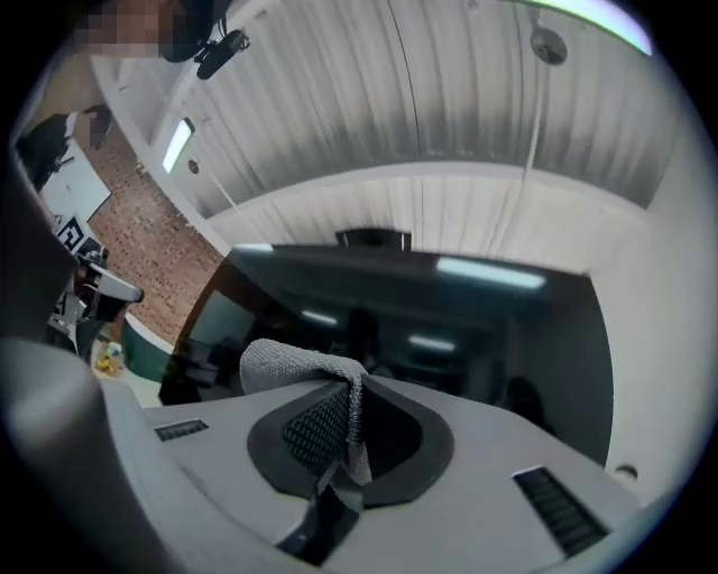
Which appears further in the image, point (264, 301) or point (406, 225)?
point (406, 225)

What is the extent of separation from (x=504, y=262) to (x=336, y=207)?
6.321 feet

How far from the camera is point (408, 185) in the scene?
1.445 metres

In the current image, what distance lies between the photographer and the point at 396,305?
13.44 inches

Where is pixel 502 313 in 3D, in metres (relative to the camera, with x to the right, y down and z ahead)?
(0.285, 0.059, 0.271)

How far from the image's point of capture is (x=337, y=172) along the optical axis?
1405mm

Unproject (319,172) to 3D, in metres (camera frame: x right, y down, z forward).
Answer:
(-0.407, -1.179, 1.566)

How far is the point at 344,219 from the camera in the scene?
2.042 m

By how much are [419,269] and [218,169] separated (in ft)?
9.682

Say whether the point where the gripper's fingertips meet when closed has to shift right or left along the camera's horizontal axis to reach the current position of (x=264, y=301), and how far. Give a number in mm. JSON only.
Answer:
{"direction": "left", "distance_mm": 263}

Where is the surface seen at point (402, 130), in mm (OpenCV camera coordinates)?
(357, -1234, 1056)

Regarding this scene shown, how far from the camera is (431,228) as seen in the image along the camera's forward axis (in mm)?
1763

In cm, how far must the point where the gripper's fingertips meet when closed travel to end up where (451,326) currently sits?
26.0

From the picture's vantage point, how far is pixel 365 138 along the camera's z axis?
1.188m

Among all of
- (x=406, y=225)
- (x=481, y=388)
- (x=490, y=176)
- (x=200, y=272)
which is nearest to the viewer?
(x=481, y=388)

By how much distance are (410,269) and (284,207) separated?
233.6 centimetres

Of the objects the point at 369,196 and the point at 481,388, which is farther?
the point at 369,196

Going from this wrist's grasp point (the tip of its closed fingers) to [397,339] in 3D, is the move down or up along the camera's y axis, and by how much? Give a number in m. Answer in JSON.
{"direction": "down", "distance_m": 0.052}

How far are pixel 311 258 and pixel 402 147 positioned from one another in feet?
4.510

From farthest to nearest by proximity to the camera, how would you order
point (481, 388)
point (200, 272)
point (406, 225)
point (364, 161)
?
point (200, 272)
point (406, 225)
point (364, 161)
point (481, 388)

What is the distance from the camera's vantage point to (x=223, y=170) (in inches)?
67.29

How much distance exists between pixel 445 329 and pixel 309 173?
1.958 metres

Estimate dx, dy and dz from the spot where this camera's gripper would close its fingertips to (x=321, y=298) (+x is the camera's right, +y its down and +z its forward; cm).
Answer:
(-8.1, -1.7, 29.4)

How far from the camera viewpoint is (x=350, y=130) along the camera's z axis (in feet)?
3.787

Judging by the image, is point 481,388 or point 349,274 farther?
point 349,274

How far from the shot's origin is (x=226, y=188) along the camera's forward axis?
1989mm

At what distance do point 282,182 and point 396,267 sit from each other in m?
2.068
